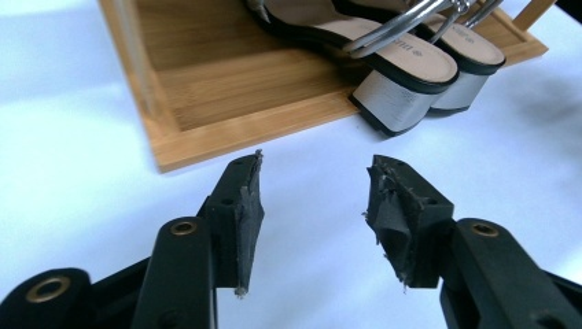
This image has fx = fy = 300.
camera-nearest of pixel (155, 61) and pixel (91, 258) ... pixel (91, 258)
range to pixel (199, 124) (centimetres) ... 20.5
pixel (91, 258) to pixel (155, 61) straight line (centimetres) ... 14.7
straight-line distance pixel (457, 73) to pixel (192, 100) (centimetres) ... 18.6
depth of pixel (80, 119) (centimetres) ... 19.2
